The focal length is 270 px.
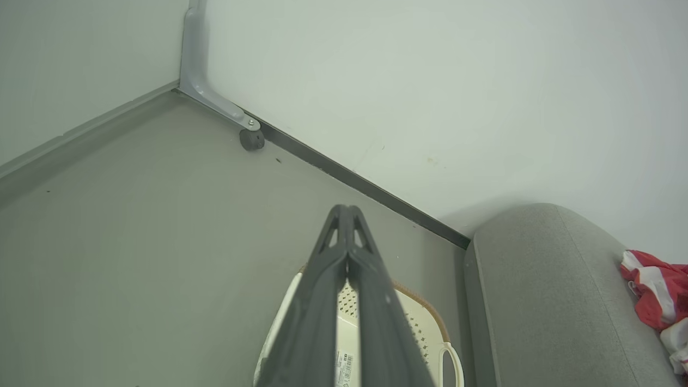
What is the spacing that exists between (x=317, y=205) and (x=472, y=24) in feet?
1.664

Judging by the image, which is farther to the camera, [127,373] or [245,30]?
[245,30]

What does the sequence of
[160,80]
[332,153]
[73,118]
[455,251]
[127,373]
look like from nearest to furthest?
[127,373], [73,118], [160,80], [332,153], [455,251]

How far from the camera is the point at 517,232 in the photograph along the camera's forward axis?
25.33 inches

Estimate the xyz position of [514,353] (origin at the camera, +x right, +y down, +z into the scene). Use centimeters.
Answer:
(33.2, 31.1, 48.8)

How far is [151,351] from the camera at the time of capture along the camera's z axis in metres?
0.361

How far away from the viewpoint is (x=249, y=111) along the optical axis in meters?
0.711

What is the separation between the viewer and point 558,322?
45.6cm

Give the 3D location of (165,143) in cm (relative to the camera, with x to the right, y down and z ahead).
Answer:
(-39.6, -11.1, 58.1)

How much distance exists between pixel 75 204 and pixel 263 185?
13.55 inches

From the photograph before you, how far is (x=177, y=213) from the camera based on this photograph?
504 millimetres

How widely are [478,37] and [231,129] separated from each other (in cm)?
60.3

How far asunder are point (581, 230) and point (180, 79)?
978 mm

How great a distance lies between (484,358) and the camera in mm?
541

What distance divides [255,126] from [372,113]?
294 mm

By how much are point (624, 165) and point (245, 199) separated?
0.889 meters

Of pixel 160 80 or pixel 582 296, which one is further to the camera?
pixel 160 80

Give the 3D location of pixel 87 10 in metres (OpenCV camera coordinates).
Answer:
(-0.357, -0.257, 0.350)

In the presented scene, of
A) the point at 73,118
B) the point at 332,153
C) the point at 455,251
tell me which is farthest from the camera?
the point at 455,251

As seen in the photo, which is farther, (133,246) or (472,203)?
(472,203)

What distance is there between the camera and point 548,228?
58.7 cm

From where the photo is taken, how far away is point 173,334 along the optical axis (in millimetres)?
386

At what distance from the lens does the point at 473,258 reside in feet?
2.373
